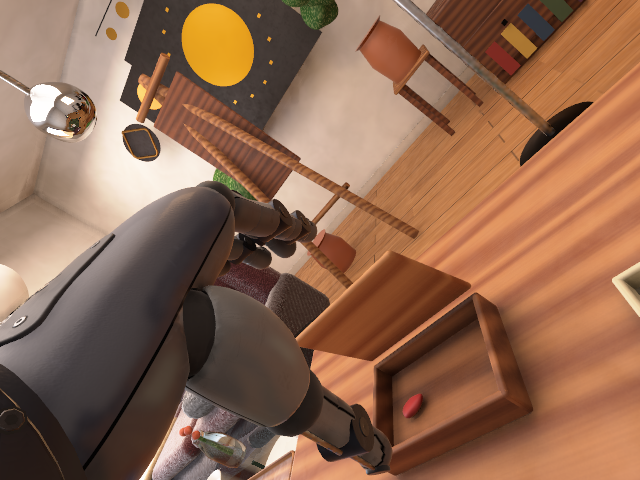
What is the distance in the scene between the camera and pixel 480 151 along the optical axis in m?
2.44

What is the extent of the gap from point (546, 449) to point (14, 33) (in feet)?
13.66

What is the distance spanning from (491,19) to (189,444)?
128.92 inches

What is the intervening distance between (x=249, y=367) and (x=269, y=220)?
0.268 feet

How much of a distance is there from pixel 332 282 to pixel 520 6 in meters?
2.44

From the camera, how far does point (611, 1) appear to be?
6.908 ft

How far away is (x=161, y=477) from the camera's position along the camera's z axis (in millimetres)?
2529

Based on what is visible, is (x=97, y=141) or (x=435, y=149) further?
(x=97, y=141)

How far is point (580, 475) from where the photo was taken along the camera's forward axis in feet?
0.89

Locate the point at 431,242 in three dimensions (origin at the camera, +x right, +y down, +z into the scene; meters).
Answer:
(0.681, 0.015, 2.322)

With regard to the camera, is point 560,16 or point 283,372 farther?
point 560,16

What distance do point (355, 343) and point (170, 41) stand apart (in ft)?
11.95

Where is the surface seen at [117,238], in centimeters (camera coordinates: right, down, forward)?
(-5.5, 0.0, 10.2)

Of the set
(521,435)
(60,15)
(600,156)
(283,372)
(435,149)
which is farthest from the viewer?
(60,15)

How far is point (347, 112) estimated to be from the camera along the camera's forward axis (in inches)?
145.36

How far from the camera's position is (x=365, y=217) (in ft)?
12.19

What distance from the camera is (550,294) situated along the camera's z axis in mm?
379

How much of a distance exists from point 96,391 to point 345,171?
13.296 ft

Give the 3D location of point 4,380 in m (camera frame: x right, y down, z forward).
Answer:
(-0.050, 0.022, 0.060)

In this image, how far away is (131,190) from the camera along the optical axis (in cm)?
453.9

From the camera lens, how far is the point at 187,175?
4322 millimetres

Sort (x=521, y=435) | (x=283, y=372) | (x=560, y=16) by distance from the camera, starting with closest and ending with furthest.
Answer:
(x=283, y=372), (x=521, y=435), (x=560, y=16)

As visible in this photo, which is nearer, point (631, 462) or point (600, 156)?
point (631, 462)
